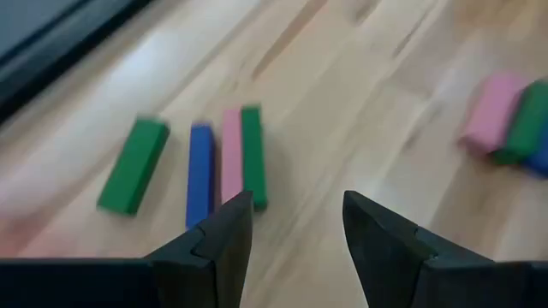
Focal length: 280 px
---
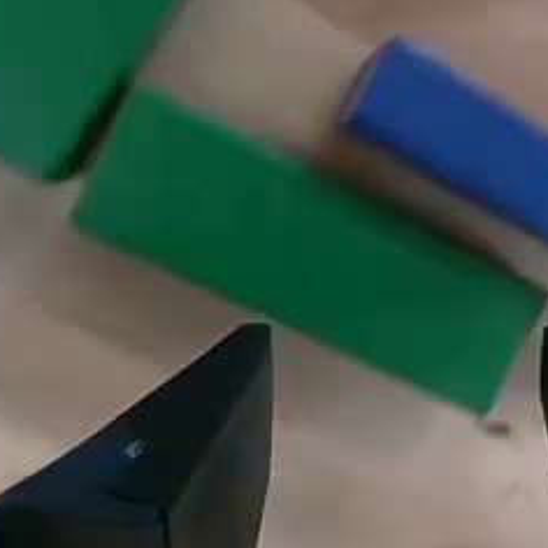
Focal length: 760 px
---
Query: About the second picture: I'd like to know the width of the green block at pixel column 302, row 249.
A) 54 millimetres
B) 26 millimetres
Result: B
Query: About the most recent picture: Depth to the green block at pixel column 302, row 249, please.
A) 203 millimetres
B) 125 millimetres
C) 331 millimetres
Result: B
